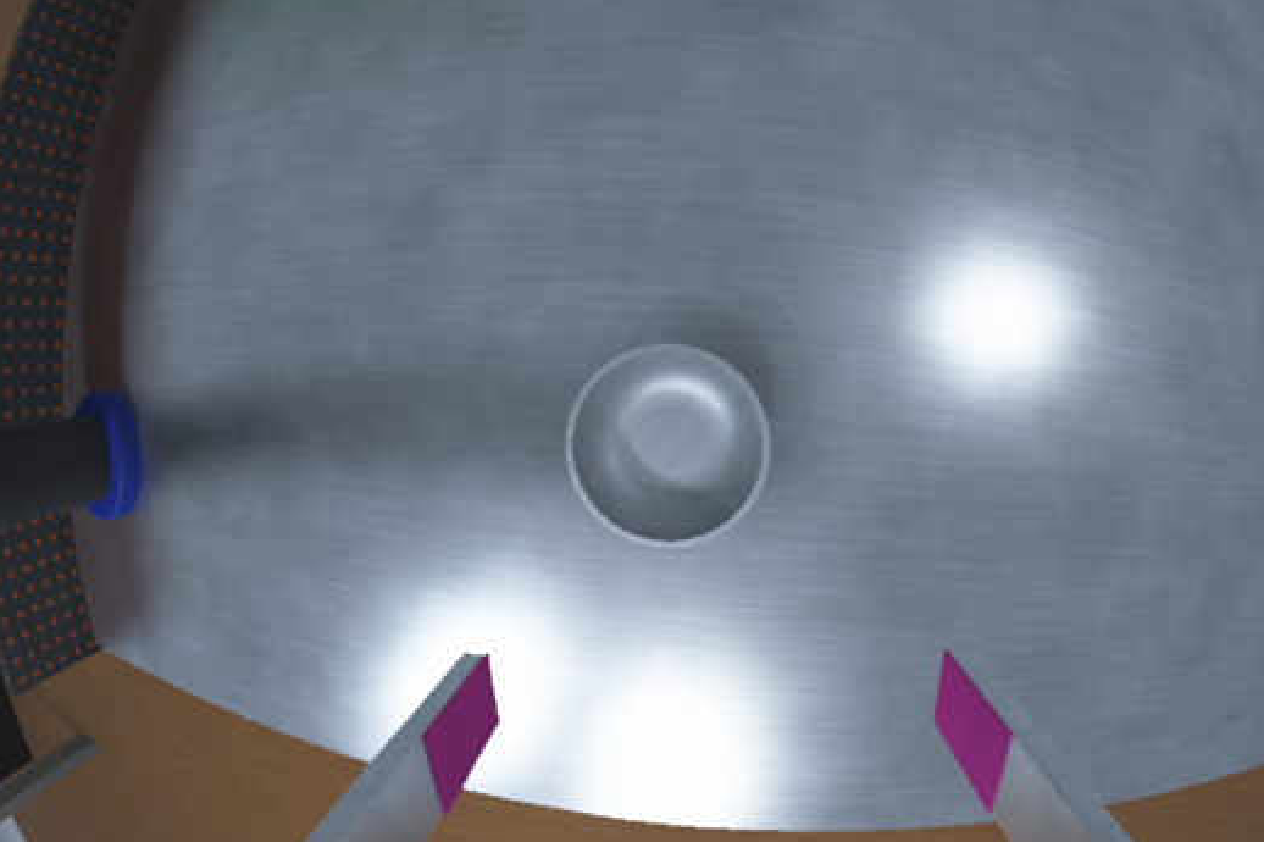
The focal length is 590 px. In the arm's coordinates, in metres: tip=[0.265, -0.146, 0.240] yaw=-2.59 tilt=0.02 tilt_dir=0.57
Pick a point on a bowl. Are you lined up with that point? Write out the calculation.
Bowl: pixel (667, 445)
Going straight down, the gripper lands at: (721, 533)
Offset right in the image ~ -0.023 m
Offset up in the image ~ 0.040 m
Image right, in the arm's axes = (cos(yaw), sin(yaw)) = (cos(-2.59), sin(-2.59)) = (-0.852, -0.524)
Image up, in the arm's axes = (-sin(yaw), cos(yaw)) = (0.524, -0.852)
Move = offset right * image right + offset up * image up = -0.023 * (-0.852, -0.524) + 0.040 * (0.524, -0.852) = (0.041, -0.022) m
Target = tip + move = (0.265, -0.146) + (0.041, -0.022) = (0.306, -0.168) m
Distance to move = sqrt(0.041**2 + (-0.022)**2) = 0.047 m
Lined up (within 0.02 m)? 0.047 >= 0.02, so no
